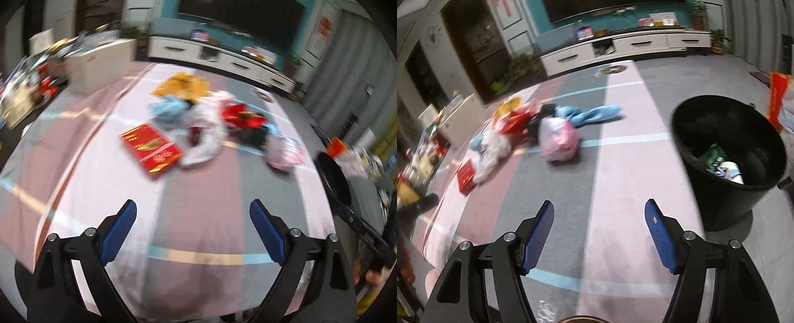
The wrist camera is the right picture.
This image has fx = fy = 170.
Input: What depth would a depth sensor at the camera report for the puffy pink bag at pixel (559, 138)? (in metres) Just the number.
Output: 0.23
Input: Could you work out the distance between the spot at (644, 45) and the twisted light-blue cloth at pixel (592, 114)? (in metres) Just the number.
Output: 1.77
Input: Range to the twisted light-blue cloth at pixel (592, 114)? (in metres) Just the number.
Output: 0.30
Input: how far is it the soft striped mat at pixel (620, 173) to the long white cabinet at pixel (630, 46)
(in metres) Just the number.
Output: 1.85
